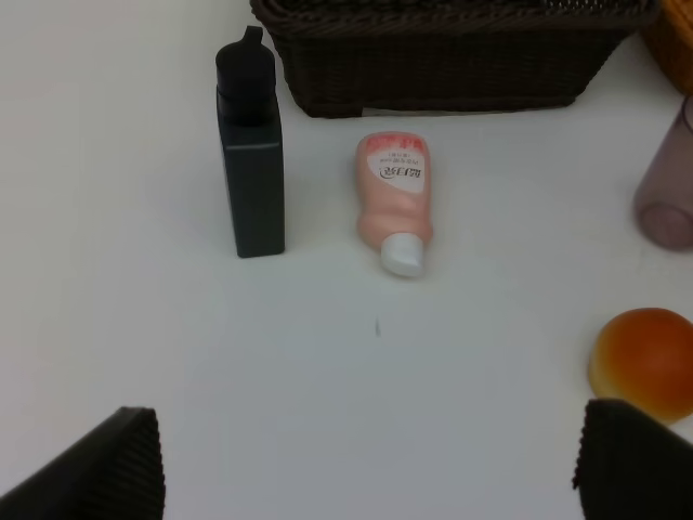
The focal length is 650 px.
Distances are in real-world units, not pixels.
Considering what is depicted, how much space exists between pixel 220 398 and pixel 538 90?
13.59 inches

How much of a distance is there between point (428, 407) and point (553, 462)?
77 mm

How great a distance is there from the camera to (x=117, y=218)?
0.458 metres

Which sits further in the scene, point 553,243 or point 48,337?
point 553,243

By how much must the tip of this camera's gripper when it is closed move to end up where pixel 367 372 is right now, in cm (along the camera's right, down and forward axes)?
(0.6, 3.6, 28.0)

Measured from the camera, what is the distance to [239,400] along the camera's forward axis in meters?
0.387

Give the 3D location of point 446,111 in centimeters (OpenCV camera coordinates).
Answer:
(7.8, -12.7, 54.2)

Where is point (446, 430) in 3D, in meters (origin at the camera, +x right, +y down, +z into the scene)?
(0.055, 0.097, 0.386)

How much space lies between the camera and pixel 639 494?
100mm

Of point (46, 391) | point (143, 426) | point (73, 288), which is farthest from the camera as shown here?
point (73, 288)

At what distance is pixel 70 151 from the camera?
0.490 meters

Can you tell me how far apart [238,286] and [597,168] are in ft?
0.966

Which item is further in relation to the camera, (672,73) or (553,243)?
(672,73)

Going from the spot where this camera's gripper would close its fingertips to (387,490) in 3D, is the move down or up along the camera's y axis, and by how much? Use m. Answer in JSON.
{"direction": "down", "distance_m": 0.094}

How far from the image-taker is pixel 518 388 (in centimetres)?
40.5

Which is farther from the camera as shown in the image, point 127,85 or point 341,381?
point 127,85

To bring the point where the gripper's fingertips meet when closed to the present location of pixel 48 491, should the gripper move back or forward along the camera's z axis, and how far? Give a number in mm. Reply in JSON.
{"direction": "back", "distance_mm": 34}

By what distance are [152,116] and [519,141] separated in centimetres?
29.2

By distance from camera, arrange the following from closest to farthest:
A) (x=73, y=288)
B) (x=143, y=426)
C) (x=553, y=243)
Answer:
(x=143, y=426) → (x=73, y=288) → (x=553, y=243)

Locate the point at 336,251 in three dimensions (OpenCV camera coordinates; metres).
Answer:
(-0.011, -0.009, 0.455)

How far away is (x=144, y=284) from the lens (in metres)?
0.429

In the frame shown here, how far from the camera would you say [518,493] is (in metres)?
0.368

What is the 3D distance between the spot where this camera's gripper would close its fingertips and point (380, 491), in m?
0.257

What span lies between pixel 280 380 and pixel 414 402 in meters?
0.081

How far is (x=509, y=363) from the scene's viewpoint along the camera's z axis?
0.414m

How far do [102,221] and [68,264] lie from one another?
0.039 m

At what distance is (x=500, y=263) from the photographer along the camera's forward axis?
45.9 centimetres
